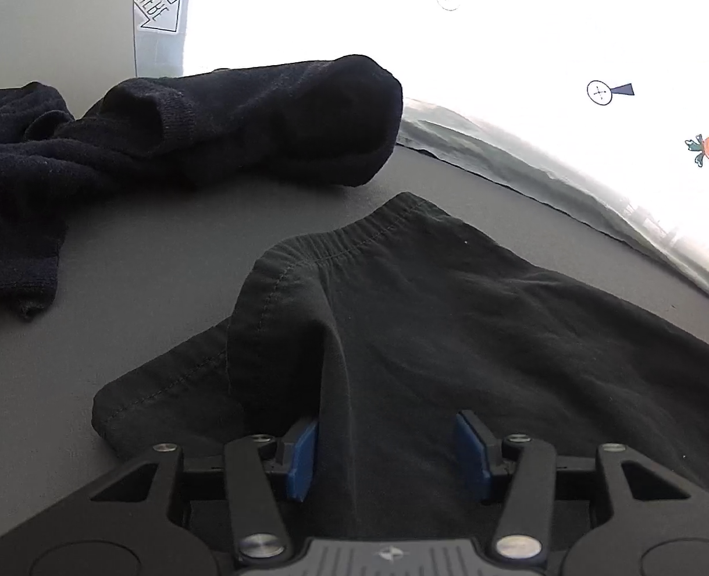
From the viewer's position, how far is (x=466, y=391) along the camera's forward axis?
0.180 m

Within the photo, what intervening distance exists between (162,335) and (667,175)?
46.3cm

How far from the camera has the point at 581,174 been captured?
1.340 feet

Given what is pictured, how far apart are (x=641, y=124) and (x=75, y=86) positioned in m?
0.643

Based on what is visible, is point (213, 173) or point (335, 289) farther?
point (213, 173)

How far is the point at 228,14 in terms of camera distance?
0.488 meters

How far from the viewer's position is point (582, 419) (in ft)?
0.566

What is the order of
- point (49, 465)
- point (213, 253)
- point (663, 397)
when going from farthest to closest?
point (213, 253) > point (663, 397) > point (49, 465)

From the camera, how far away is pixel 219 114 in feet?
0.910

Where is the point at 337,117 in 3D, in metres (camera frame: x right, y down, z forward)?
(-0.015, -0.130, 0.313)

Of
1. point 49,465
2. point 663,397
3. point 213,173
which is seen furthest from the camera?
point 213,173

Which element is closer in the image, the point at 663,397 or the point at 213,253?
the point at 663,397

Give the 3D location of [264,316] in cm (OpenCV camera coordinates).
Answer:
(-3.2, 1.0, 15.2)

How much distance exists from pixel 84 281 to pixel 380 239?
7.20 inches

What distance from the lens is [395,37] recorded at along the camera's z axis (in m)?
0.448

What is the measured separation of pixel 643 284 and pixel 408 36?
1.209 ft

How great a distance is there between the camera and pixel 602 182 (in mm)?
399

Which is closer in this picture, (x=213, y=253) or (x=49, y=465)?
(x=49, y=465)

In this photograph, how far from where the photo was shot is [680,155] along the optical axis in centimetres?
32.8

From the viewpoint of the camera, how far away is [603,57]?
1.091 feet

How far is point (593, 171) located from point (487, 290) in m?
0.273

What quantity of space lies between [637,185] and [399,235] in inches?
12.00

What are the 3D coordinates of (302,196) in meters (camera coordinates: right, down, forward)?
(-0.040, -0.069, 0.323)
